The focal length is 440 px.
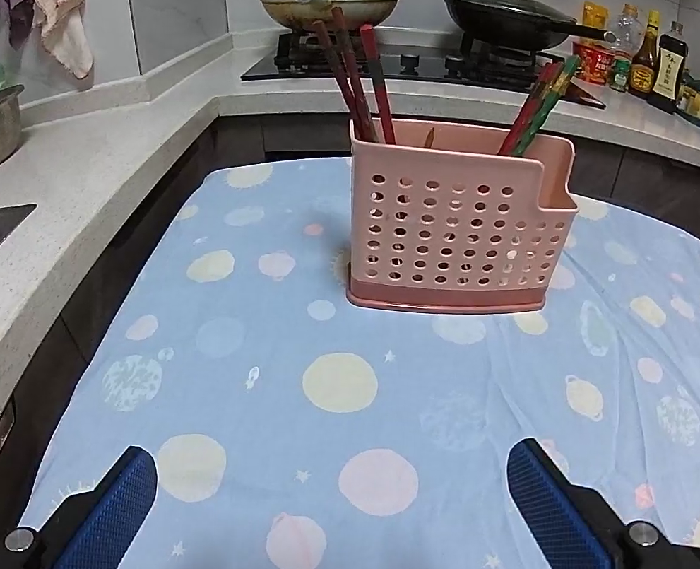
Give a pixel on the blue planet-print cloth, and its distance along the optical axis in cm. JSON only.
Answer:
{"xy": [327, 383], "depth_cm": 30.7}

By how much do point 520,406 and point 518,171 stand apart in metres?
0.168

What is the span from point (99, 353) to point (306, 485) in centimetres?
20.9

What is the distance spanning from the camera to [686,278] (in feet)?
1.402

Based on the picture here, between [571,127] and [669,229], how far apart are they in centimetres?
29.2

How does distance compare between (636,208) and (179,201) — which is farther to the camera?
(636,208)

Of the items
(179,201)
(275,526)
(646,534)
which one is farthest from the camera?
(179,201)

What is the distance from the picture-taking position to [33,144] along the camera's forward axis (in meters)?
0.603

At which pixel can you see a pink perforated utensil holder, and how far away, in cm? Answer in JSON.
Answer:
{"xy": [458, 227], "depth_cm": 31.8}

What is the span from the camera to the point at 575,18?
1.019 metres

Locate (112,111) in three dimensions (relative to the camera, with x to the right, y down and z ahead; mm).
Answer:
(-440, -337, 687)

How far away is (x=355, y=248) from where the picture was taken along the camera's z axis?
343mm

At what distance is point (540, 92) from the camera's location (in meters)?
0.300

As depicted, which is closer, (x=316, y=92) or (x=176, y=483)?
(x=176, y=483)

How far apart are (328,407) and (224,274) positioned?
17.1 cm

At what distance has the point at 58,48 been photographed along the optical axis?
594 mm

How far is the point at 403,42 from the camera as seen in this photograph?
1.124 m

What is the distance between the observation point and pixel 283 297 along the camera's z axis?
14.71 inches

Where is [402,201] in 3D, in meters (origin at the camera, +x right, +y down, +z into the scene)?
(0.038, -0.061, 0.311)
